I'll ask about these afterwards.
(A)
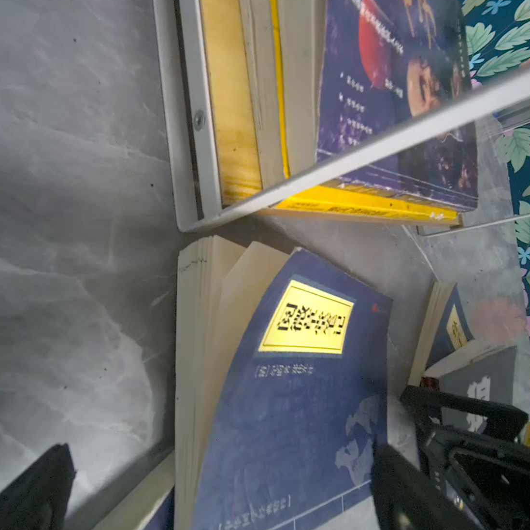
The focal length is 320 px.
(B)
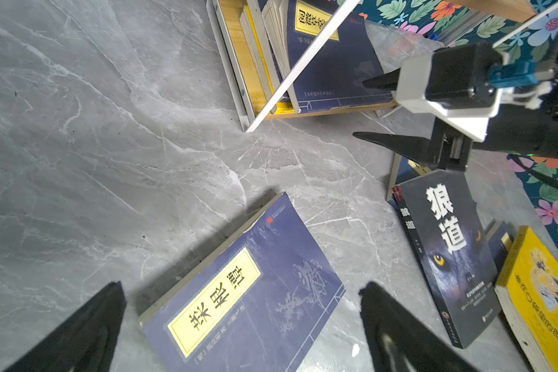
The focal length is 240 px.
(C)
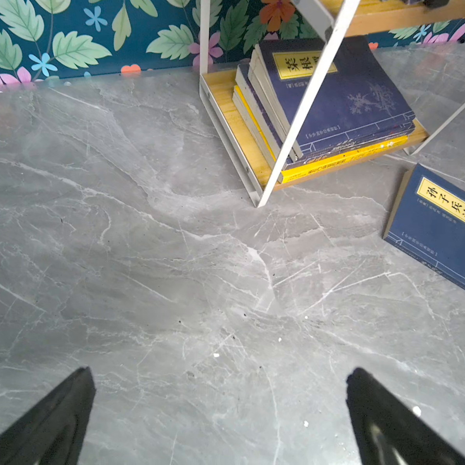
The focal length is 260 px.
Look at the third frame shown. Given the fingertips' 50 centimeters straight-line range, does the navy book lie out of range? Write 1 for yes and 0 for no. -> 0
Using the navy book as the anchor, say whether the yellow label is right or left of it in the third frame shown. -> Right.
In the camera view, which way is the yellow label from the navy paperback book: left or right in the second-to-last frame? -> Left.
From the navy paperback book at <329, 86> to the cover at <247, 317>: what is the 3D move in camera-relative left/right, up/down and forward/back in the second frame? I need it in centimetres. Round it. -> Left 10 centimeters, down 22 centimeters, back 6 centimeters.
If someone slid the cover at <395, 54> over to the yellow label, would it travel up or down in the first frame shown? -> Down.
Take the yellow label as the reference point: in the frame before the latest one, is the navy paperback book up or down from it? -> Up.
